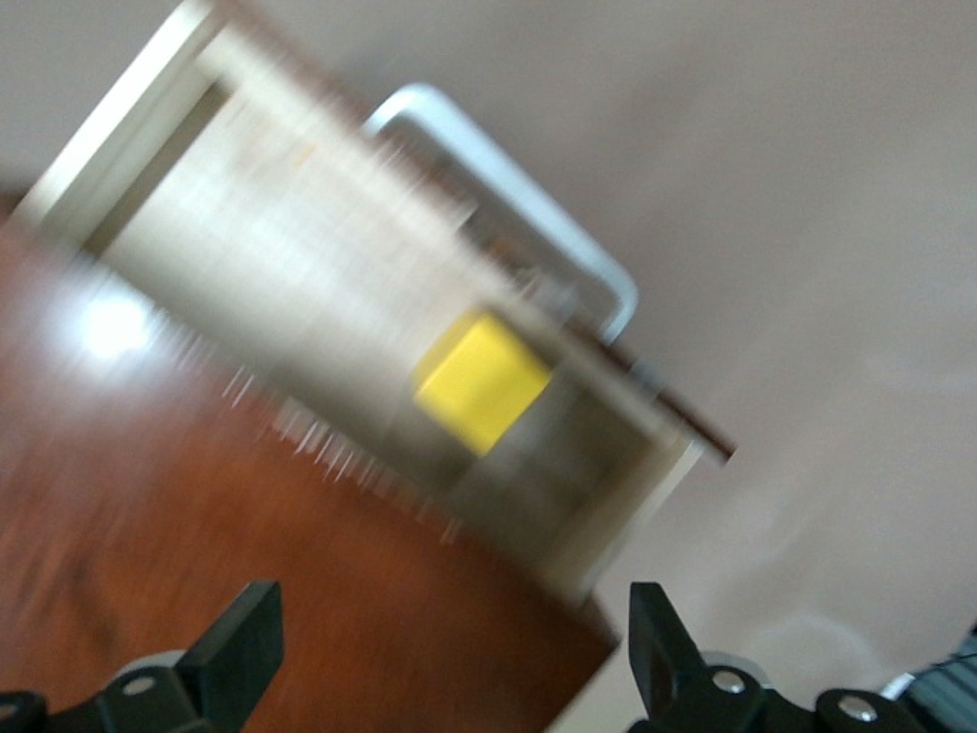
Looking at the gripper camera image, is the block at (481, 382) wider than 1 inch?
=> yes
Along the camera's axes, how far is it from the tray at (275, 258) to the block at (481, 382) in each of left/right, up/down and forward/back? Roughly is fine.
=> right by 4 inches, down by 3 inches, forward by 0 inches
